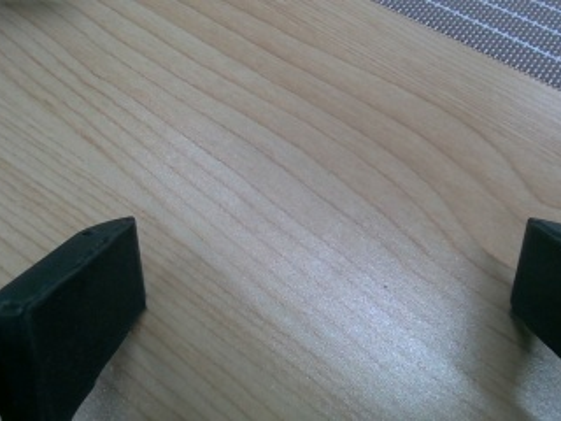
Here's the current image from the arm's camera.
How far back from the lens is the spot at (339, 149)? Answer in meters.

0.116 m.

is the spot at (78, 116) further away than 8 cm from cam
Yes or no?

Yes.

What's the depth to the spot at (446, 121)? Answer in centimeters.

12.0 cm.

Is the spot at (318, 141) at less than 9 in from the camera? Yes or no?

Yes.

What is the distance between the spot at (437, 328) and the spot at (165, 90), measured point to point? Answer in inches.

4.3 in.

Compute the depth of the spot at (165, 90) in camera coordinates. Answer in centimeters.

12.9 cm.

